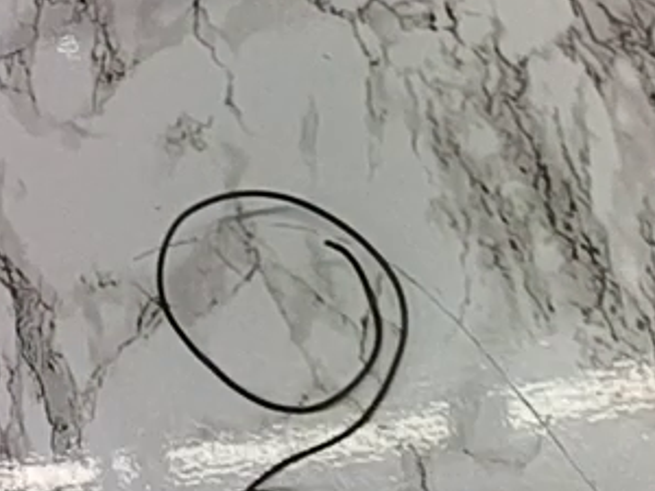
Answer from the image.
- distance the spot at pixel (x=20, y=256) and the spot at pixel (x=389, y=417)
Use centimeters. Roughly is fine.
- It comes to 14 centimeters.
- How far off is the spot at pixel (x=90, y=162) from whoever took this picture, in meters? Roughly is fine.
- It's 0.25 meters away.
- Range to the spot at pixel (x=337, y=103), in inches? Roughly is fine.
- Maybe 9 inches.
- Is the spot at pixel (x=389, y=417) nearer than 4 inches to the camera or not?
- no
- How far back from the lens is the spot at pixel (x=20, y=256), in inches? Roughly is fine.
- About 10 inches.
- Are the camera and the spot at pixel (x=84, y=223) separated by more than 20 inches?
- no
